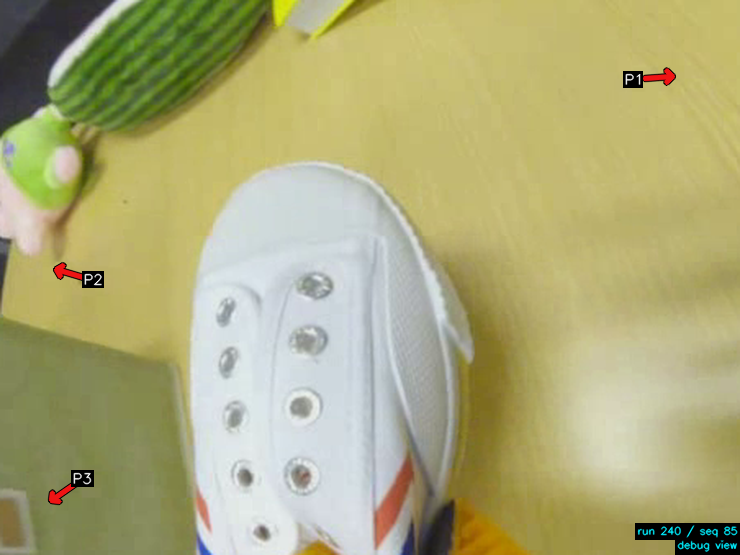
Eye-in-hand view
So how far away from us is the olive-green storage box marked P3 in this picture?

23.0 cm

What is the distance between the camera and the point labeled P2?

58.9 cm

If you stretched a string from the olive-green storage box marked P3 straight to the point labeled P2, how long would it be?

44.5 cm

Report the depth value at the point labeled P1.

22.4 cm

